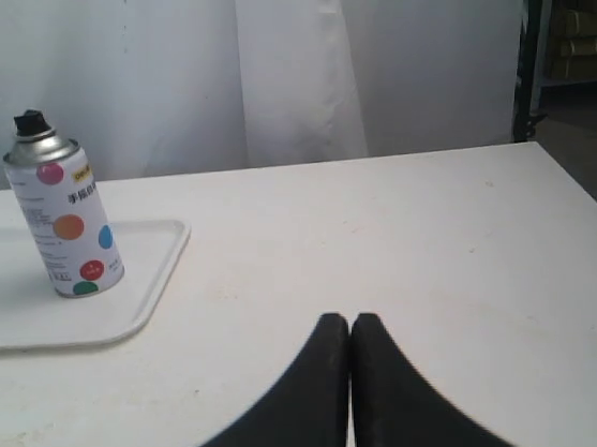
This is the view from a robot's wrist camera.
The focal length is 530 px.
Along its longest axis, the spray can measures 15.9 centimetres.
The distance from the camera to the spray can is 41.5 centimetres.
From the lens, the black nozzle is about 41.6 centimetres away.
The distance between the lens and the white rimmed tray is 45.1 centimetres.
